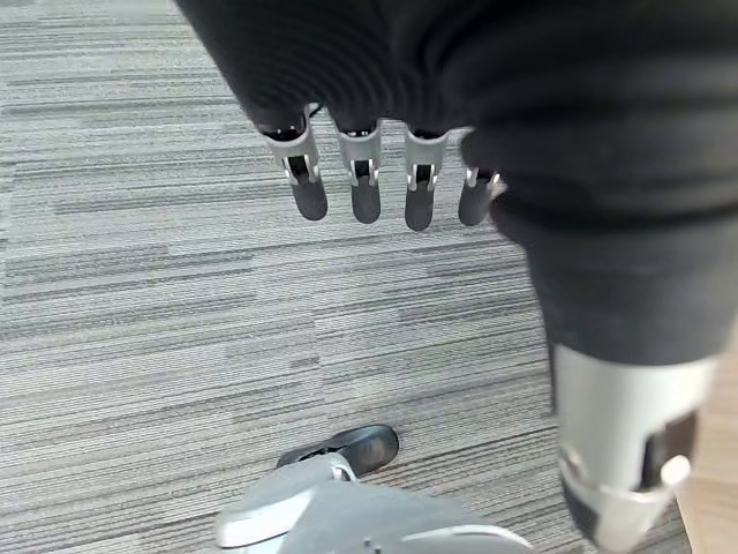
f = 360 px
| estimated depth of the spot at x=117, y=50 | 0.63 m |
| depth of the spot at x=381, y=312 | 0.58 m |
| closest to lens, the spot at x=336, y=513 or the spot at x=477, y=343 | the spot at x=336, y=513 |
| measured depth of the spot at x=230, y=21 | 0.06 m |
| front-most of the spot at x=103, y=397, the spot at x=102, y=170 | the spot at x=103, y=397 |
